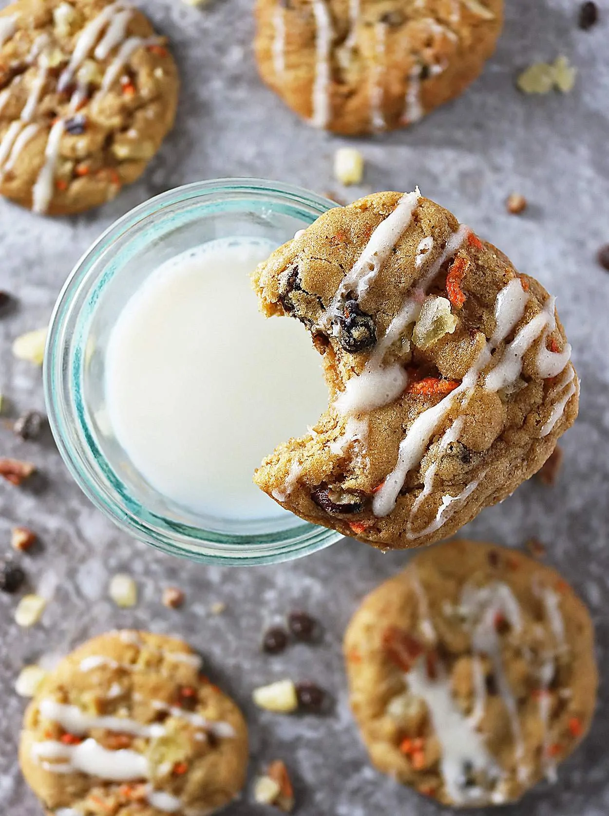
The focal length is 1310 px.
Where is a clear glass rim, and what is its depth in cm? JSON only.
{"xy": [66, 409], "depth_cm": 28.6}
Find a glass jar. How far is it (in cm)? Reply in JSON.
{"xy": [90, 345], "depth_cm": 29.2}
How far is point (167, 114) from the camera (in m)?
0.34
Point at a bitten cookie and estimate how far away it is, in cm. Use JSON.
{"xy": [413, 372], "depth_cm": 24.3}
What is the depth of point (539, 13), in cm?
34.8
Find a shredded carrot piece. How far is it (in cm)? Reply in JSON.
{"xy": [431, 387], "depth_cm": 24.0}
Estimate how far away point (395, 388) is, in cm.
24.0
